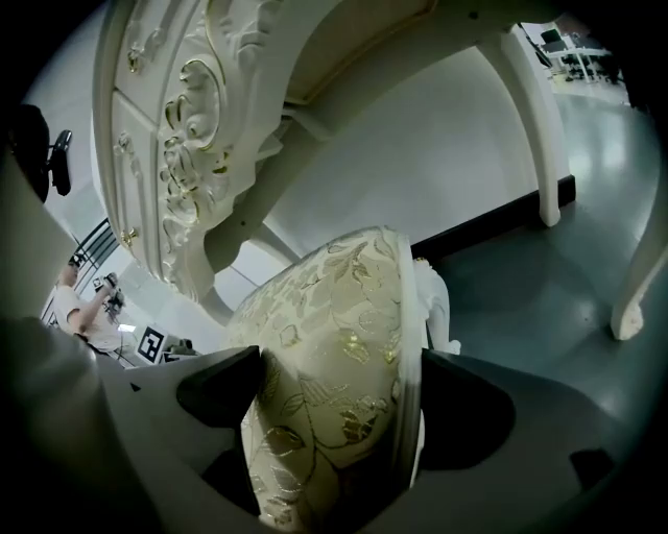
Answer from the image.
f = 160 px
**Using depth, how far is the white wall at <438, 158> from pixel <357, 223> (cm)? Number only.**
30.8

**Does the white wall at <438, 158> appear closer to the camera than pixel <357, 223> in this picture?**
Yes.

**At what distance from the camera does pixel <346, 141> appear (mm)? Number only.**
338

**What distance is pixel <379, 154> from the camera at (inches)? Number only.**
13.6

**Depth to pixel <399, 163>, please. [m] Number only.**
0.346

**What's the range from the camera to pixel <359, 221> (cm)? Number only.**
50.8

